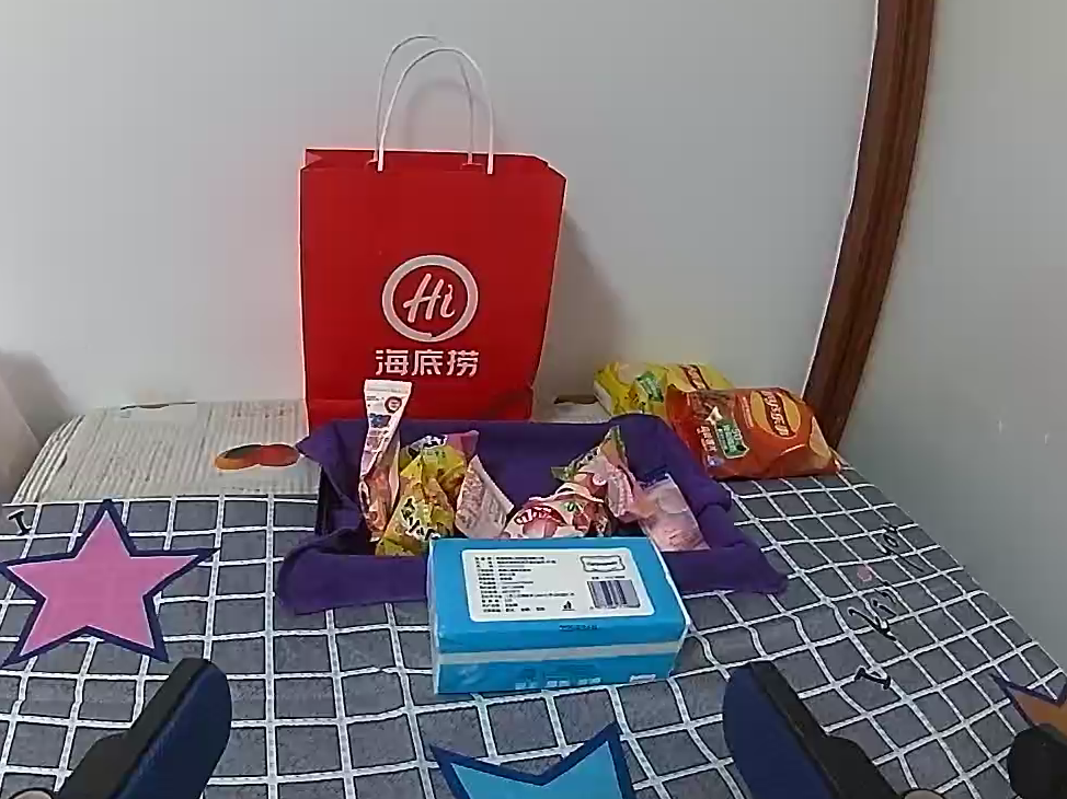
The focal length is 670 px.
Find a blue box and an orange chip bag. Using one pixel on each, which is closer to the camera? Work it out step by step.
Blue box: pixel (521, 614), depth ~ 38.9 cm
Orange chip bag: pixel (741, 431), depth ~ 64.5 cm
Depths: 38.9 < 64.5
Closer to the camera: blue box
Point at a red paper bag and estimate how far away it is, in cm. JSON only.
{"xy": [424, 254], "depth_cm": 55.3}
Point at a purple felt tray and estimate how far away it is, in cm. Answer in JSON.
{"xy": [333, 570], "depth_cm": 44.9}
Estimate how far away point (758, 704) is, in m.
0.099
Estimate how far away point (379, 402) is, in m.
0.504
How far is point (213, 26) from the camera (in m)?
0.489
